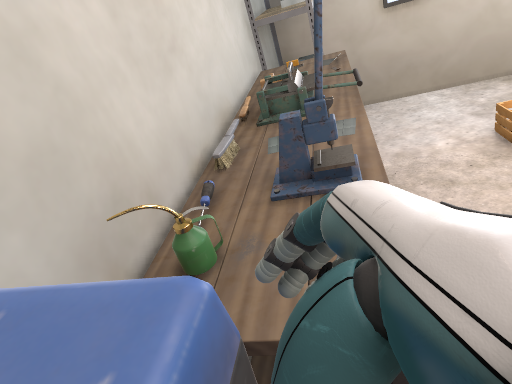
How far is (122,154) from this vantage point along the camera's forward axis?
798 millimetres

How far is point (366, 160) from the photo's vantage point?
0.933 meters

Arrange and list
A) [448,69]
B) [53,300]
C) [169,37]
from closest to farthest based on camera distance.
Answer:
[53,300] → [169,37] → [448,69]

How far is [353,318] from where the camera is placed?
3.21 inches

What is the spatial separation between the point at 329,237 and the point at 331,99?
72.7cm

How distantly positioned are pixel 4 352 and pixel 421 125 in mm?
3044

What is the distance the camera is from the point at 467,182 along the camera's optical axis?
2.011 metres

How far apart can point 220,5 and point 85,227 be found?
147.9cm

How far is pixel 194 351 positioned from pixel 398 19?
11.579 feet

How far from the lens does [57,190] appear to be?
607 millimetres

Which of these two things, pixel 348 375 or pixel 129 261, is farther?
pixel 129 261

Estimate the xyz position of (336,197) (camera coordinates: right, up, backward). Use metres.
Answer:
(0.030, -0.002, -0.129)

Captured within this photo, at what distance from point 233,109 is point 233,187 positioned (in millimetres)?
770

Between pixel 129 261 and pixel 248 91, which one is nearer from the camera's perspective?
pixel 129 261

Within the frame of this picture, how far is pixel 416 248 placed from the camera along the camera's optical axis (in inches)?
2.87

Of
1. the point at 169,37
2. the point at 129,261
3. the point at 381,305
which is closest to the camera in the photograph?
the point at 381,305

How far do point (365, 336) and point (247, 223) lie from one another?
0.757 m

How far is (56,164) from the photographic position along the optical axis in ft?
2.014

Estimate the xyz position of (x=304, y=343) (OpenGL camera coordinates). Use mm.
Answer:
(12, -39, -88)

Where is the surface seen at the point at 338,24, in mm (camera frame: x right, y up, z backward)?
(749, 1520, -3130)

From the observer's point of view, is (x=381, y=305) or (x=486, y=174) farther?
(x=486, y=174)

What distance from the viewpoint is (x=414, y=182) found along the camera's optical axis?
215.3 cm

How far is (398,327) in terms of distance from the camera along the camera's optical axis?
0.226 feet
